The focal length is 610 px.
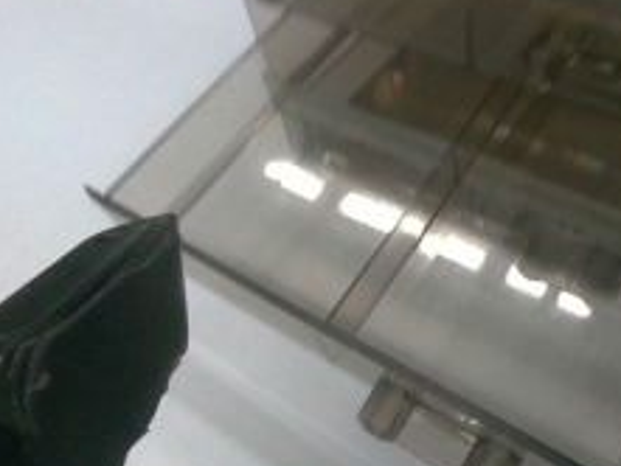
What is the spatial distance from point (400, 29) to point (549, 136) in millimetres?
50

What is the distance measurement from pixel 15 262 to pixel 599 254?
211mm

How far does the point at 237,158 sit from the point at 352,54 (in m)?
0.088

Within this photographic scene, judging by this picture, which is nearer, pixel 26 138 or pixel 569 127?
pixel 569 127

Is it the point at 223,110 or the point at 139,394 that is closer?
the point at 139,394

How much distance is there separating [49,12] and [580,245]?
1.049 feet

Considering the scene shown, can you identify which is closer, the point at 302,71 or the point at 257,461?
the point at 257,461

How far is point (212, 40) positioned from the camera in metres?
0.314

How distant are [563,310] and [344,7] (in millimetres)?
114

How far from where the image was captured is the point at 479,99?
16.3cm

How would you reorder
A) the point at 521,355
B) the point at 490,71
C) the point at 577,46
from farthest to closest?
the point at 521,355 > the point at 490,71 > the point at 577,46

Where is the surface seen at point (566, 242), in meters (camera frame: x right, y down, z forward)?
(0.079, 0.003, 0.180)

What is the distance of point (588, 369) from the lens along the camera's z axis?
0.173 metres

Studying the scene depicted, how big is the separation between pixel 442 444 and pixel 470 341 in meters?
0.065

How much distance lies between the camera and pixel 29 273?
0.805 feet

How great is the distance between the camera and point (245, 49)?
0.304 m

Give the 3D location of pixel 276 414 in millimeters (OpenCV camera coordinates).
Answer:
(-9, 54, 189)

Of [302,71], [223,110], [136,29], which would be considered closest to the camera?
[302,71]

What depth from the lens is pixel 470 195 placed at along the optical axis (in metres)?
0.195

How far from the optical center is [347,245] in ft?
0.721

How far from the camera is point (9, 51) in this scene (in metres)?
0.344

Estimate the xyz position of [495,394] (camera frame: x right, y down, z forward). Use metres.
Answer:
(0.055, 0.048, 0.176)

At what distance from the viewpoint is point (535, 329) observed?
18.4 centimetres
